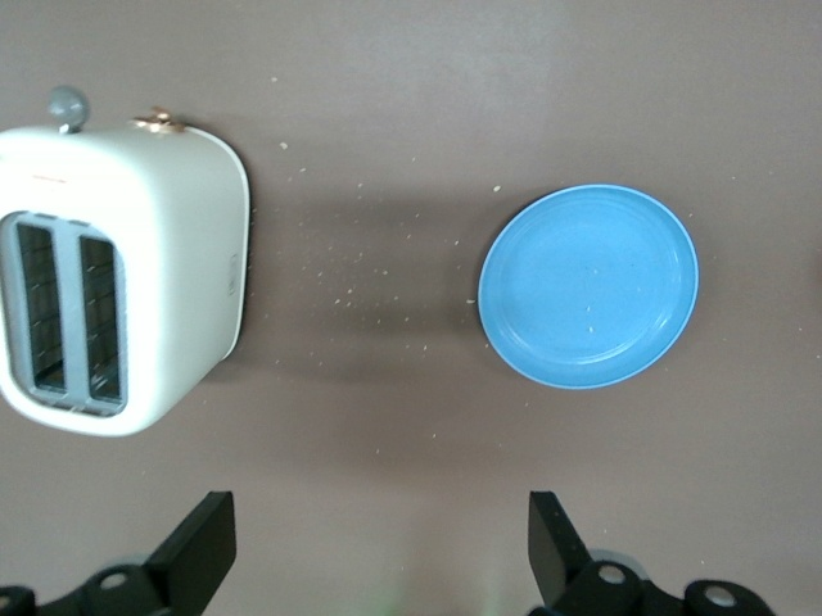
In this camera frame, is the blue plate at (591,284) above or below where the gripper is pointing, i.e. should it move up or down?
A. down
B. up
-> B. up
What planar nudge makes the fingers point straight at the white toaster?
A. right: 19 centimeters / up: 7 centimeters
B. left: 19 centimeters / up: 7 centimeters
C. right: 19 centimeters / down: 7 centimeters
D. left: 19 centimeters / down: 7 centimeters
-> B. left: 19 centimeters / up: 7 centimeters
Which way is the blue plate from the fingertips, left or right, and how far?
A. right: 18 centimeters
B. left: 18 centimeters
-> A. right: 18 centimeters
